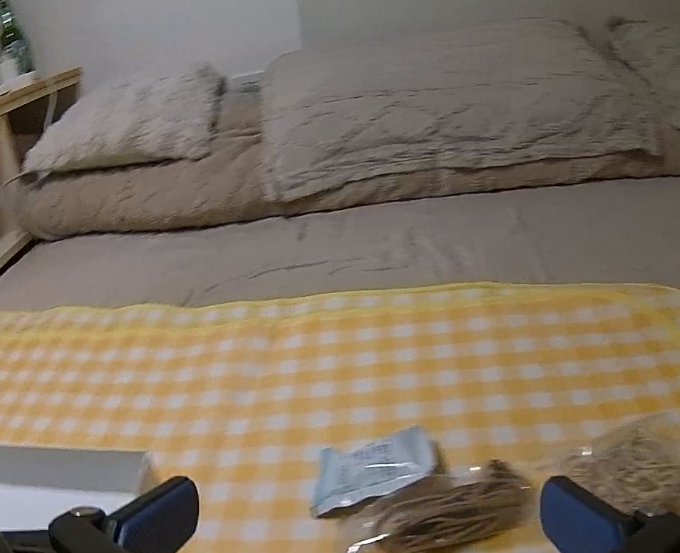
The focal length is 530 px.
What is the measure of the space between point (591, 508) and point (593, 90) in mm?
924

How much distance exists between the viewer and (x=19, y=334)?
64.7 centimetres

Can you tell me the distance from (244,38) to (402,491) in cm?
109.0

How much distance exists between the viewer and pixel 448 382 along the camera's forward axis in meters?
0.467

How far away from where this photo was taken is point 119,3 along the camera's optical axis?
1.080 m

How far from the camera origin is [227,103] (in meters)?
1.030

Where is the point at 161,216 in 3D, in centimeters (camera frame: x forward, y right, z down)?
(88.8, -31.1, -11.0)

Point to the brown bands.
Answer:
[449, 522]

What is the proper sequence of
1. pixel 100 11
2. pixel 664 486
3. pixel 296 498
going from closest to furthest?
pixel 664 486
pixel 296 498
pixel 100 11

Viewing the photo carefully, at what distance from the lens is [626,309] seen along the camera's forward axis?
51.0 cm

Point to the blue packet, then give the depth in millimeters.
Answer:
(373, 473), 358 millimeters

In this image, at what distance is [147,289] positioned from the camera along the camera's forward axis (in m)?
0.726

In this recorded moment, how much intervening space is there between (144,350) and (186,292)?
13.3 cm

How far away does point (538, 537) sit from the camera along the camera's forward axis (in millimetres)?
308

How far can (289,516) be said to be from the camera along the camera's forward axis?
36.4cm

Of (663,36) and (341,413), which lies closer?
(341,413)

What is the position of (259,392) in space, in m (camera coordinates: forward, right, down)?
(0.501, -0.079, 0.110)

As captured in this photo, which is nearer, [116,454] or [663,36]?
[116,454]

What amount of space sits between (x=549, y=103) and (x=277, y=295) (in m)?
0.577
